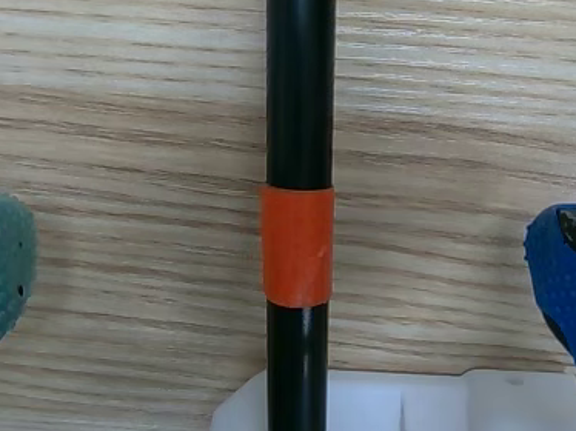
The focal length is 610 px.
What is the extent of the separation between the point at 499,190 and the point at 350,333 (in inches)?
1.91

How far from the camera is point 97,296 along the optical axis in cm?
14.6

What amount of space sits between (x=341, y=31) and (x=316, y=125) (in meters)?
0.041

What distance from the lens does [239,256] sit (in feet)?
0.457

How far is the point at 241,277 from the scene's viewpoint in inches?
5.56

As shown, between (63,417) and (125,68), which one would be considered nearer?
(125,68)

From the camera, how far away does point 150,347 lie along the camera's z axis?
150mm

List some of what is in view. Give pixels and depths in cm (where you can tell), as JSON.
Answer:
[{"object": "black rod", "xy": [299, 70], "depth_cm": 8.5}, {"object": "orange band", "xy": [298, 245]}]

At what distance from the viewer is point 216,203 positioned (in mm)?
135

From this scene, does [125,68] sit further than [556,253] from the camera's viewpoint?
Yes

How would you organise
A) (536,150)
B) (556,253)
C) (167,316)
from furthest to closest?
(167,316)
(536,150)
(556,253)

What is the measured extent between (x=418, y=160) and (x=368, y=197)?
1.3 cm

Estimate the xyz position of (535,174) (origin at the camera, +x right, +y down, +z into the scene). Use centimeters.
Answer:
(5.4, -0.9, 12.7)

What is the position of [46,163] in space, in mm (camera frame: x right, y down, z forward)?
(-52, -11, 135)

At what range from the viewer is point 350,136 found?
0.418 feet

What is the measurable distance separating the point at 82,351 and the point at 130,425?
24 millimetres

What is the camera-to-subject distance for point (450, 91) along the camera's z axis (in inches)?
4.82

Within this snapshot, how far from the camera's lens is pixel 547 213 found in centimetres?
10.4
